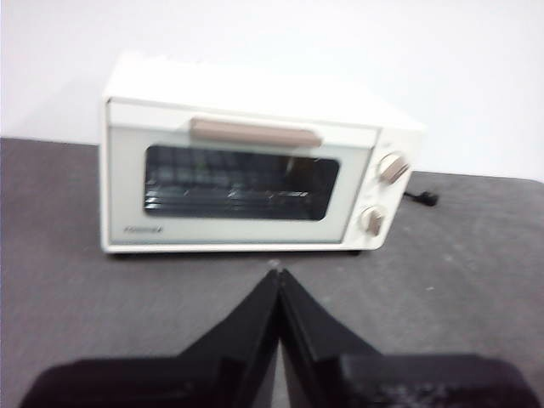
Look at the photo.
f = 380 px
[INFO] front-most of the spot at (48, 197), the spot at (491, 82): The spot at (48, 197)
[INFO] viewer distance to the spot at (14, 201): 53 centimeters
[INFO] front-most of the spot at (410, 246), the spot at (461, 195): The spot at (410, 246)
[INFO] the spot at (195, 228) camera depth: 45 centimeters
